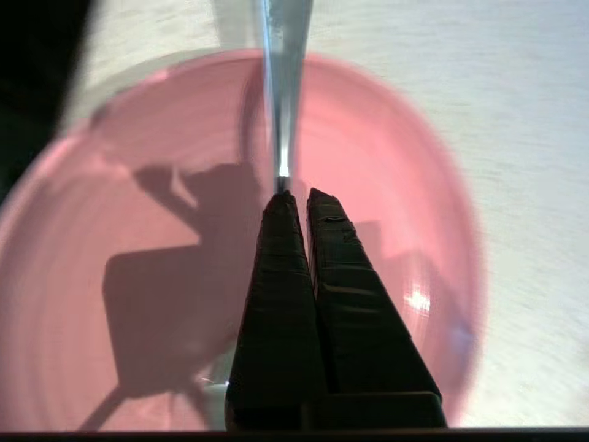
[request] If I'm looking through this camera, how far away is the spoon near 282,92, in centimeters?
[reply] 16.0 cm
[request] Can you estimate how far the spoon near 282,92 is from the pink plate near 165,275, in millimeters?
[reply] 85 mm
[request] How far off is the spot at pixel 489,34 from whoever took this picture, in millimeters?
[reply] 236 mm
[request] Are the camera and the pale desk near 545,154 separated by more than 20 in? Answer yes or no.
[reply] no
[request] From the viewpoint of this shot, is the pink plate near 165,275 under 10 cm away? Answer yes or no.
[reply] no
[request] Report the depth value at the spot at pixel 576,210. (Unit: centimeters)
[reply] 29.4 cm
